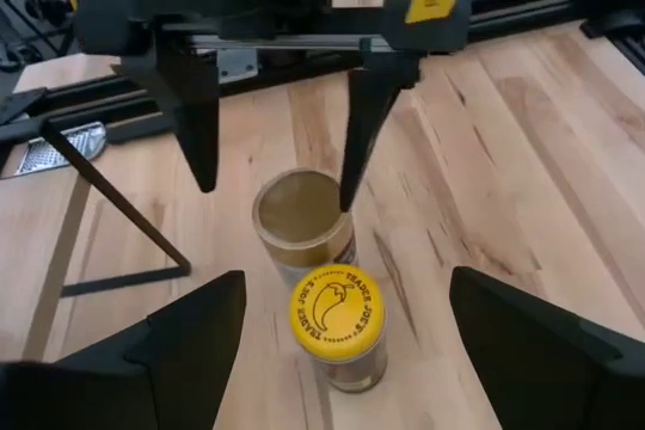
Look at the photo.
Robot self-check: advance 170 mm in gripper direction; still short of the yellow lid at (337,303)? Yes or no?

no

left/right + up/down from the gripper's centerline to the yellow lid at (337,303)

Roughly 1 mm left and 51 mm down.

